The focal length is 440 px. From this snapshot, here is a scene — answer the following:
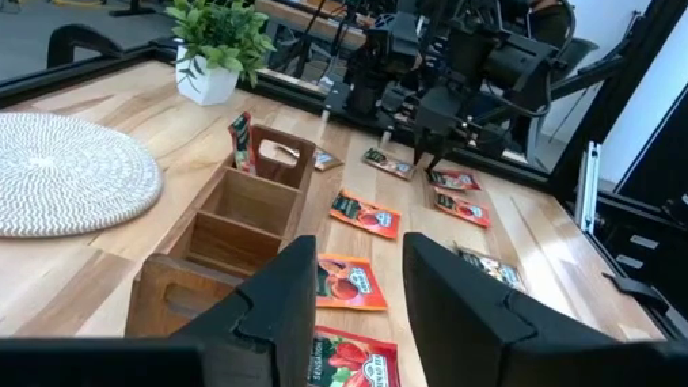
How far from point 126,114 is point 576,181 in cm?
70.2

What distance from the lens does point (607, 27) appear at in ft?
11.238

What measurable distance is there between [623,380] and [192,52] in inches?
24.28

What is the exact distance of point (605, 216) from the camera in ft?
2.574

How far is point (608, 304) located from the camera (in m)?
0.501

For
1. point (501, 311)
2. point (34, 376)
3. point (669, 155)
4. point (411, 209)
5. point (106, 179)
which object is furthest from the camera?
point (669, 155)

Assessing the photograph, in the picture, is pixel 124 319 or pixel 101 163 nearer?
pixel 124 319

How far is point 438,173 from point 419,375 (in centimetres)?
40.9

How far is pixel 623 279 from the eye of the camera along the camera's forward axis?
561 mm

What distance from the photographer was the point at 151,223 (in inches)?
14.09

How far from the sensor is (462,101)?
1.912ft

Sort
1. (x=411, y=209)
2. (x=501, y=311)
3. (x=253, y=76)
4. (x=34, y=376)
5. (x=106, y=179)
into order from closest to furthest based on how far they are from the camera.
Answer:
(x=34, y=376) < (x=501, y=311) < (x=106, y=179) < (x=411, y=209) < (x=253, y=76)

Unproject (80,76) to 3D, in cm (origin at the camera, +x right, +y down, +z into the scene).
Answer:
(-34.1, -15.1, 54.6)

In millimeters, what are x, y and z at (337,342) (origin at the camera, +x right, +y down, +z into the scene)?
(-5, 104, 312)

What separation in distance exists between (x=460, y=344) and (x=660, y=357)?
0.040m

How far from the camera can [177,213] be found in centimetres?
38.1

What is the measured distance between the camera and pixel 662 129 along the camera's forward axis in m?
1.226

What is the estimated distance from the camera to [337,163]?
58.5 centimetres

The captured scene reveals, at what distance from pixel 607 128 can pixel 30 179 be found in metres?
0.789

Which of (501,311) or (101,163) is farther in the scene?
(101,163)

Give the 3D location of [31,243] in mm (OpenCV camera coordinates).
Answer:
(-218, 35, 295)

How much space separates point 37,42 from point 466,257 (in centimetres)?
344.3
